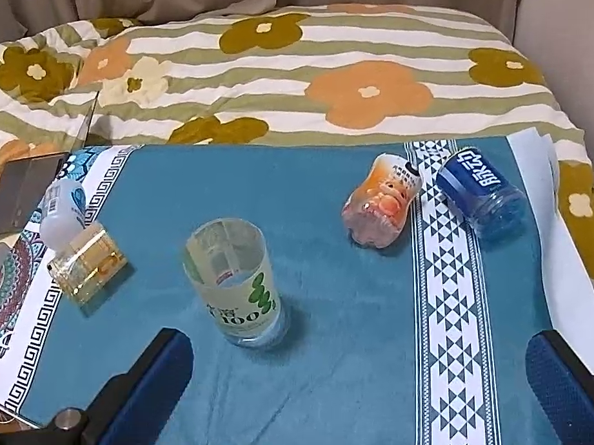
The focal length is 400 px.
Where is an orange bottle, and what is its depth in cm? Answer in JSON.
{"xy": [385, 198], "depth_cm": 36.9}
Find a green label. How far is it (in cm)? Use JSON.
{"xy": [244, 306], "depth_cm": 28.1}
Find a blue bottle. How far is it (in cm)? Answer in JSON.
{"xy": [482, 189], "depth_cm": 37.8}
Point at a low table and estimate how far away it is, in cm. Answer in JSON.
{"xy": [349, 401], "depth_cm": 30.6}
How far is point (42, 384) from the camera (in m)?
0.289
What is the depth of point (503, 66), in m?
0.970
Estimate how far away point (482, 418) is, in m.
0.291
